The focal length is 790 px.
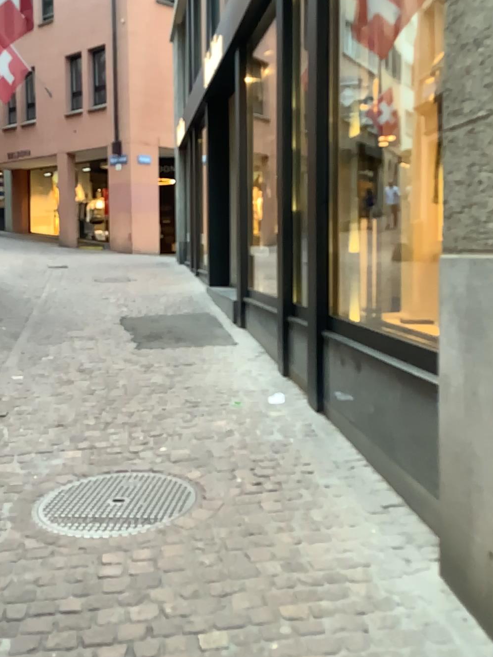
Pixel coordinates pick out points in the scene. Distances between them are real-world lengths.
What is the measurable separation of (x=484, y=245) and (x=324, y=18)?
2865 millimetres

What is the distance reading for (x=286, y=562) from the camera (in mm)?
2869

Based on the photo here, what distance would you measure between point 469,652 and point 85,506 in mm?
1740

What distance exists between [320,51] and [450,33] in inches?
96.0

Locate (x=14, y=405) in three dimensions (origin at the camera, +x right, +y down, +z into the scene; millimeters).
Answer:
(-1447, 481, 4945)

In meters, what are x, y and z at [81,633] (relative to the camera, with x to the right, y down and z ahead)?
(-0.50, 0.93, 2.46)

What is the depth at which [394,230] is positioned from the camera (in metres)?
4.94

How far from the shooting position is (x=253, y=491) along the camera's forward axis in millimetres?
3560

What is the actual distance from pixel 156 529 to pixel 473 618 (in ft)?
4.19

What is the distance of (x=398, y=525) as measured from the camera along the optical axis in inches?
125

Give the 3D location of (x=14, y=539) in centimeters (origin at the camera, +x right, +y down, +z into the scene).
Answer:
(-90, 82, 312)

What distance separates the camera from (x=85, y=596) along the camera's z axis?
2677 millimetres

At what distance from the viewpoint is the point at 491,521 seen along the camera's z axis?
234 cm

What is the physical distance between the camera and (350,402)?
419cm

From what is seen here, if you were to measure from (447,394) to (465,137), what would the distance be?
2.73 feet

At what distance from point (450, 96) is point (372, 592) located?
1623mm

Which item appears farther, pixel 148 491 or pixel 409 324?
pixel 409 324

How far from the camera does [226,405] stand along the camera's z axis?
4992 millimetres

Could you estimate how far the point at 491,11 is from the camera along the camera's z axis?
2.20 m
